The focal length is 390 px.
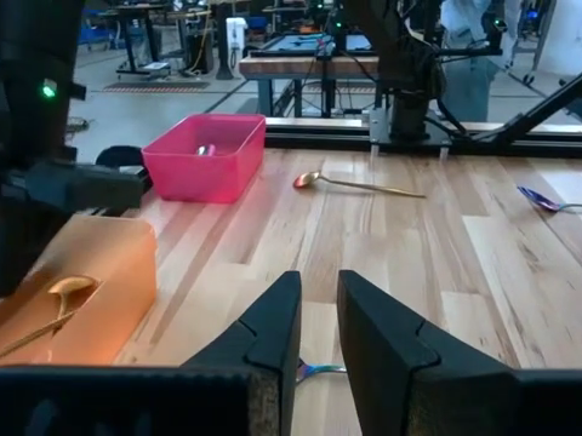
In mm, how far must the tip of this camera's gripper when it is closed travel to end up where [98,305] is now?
205

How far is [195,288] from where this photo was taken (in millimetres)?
360

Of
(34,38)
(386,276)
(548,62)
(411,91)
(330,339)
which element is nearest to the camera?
(34,38)

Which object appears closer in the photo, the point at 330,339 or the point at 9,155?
the point at 9,155

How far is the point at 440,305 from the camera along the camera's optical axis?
332 mm

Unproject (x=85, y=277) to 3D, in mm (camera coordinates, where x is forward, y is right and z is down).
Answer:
(346, -183, 54)

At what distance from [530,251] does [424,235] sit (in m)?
0.103

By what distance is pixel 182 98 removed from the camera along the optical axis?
4.611 m

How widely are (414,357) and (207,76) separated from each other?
19.435ft

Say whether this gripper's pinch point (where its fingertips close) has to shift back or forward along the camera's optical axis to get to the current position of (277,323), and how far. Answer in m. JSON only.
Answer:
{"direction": "back", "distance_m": 0.037}

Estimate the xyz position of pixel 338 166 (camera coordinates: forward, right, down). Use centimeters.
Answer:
(60.9, 7.3, -7.9)

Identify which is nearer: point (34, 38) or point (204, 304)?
point (34, 38)

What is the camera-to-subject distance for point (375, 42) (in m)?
0.518

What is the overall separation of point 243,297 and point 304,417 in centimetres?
12.7

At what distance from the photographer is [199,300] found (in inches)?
13.57

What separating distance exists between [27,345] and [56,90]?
195mm

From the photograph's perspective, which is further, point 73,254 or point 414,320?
point 73,254

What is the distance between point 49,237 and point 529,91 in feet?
15.137

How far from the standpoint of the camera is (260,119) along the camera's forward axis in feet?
2.040

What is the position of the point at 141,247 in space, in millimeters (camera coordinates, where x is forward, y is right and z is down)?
(305, -117, 23)

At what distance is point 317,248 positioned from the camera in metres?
0.413

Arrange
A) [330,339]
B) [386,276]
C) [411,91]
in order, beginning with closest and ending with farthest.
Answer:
[330,339]
[386,276]
[411,91]

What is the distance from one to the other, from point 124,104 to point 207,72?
1581 millimetres

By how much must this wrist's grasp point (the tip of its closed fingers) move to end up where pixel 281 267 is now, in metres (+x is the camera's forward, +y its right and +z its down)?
(0.276, -0.018, 0.028)

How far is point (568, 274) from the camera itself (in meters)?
0.365

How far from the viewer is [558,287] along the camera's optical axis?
0.349 metres

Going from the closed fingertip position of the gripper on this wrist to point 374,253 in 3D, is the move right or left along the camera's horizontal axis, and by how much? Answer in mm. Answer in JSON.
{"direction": "right", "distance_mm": 76}
